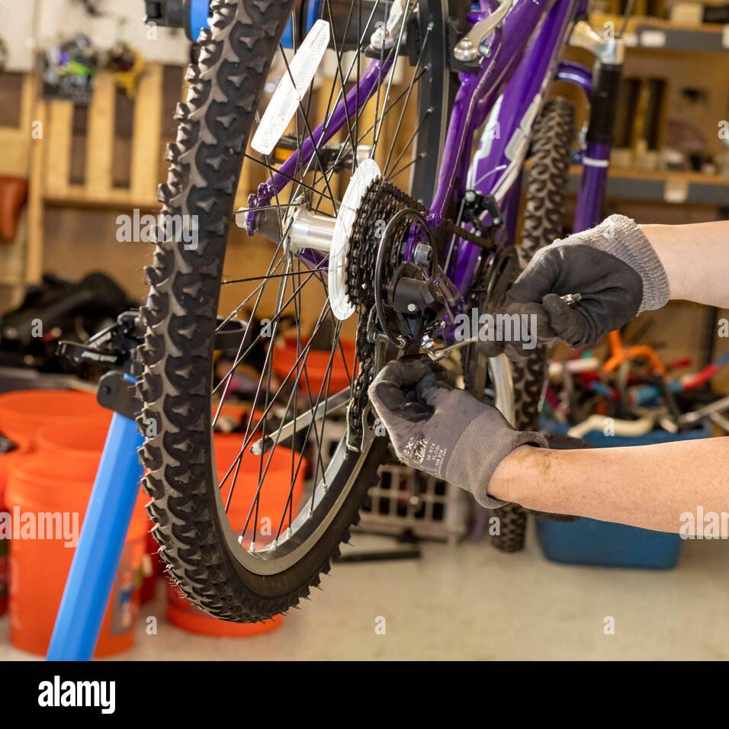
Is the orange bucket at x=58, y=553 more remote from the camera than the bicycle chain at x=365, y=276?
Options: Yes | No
Yes

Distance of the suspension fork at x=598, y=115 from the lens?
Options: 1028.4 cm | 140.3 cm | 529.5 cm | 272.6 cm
272.6 cm

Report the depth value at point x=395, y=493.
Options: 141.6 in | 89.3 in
141.6 in

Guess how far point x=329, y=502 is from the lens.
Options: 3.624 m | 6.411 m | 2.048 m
2.048 m

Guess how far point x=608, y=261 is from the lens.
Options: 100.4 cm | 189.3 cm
189.3 cm

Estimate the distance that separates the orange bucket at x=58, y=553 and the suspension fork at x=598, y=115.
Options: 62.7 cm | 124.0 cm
124.0 cm

